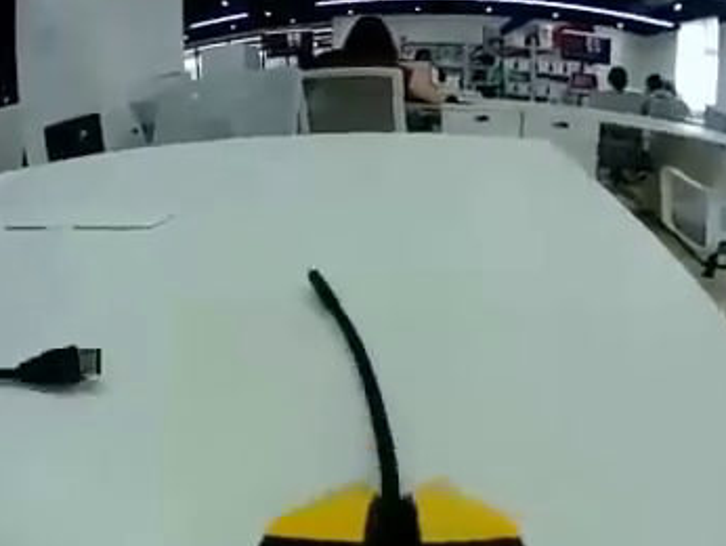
Along the viewing direction, how far away is point (573, 402)?

0.157m

is point (720, 124) further away than 2m from cam
Reply YES or NO.

YES

does point (150, 219) sit further than 0.9m away from the lens
Reply YES or NO.

NO

So how far away from us is point (299, 414) in this picture?

0.161m

Along the viewing direction, how far away is point (382, 114)?

1.625m

So how far away from us is point (447, 339) in this picture?

0.203m

camera to point (670, 486) distance pls

0.110m

